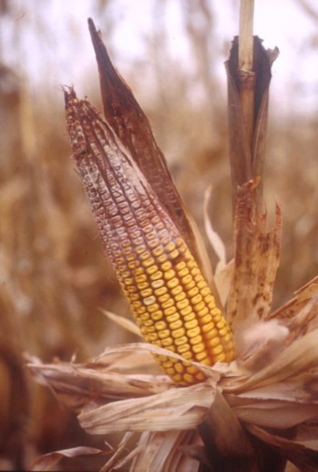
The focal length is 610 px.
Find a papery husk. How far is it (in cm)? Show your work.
Location: (146, 151)
Edge pixels: (88, 20), (221, 309)
Size in the image = sqrt((221 - 88)^2 + (309 - 20)^2) = 318 px
Physical size ≈ 18.5 cm
Distance = focal length * physical size / size in the image = 610 * 18.5 / 318 = 35.5 cm
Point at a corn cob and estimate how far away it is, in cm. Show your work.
Location: (147, 249)
Edge pixels: (68, 91), (202, 378)
Size in the image = sqrt((202 - 68)^2 + (378 - 91)^2) = 317 px
Physical size ≈ 18.0 cm
Distance = focal length * physical size / size in the image = 610 * 18.0 / 317 = 34.6 cm
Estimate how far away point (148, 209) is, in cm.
34.3
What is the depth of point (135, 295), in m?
0.350
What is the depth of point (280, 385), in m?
0.339
